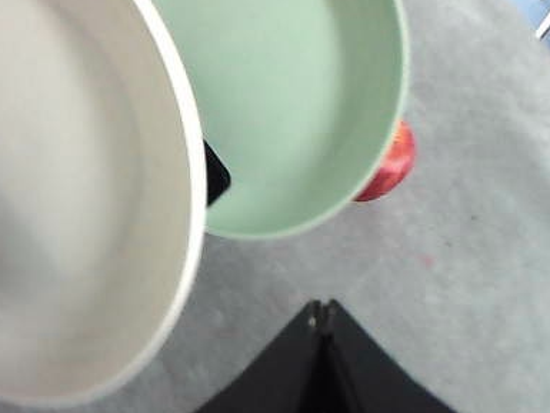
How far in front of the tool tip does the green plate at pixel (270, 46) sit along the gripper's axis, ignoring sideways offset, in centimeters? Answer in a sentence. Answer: The fingertips would come level with the green plate at pixel (270, 46) after a forward move of 25.8 cm.
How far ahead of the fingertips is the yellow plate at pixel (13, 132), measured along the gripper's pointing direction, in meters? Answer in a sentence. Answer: Counting only the direction the gripper points, the yellow plate at pixel (13, 132) is ahead of the jaw tips by 0.162 m.
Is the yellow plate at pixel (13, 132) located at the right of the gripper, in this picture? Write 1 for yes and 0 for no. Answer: 0
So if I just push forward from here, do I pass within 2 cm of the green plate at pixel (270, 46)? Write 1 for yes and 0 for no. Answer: 0
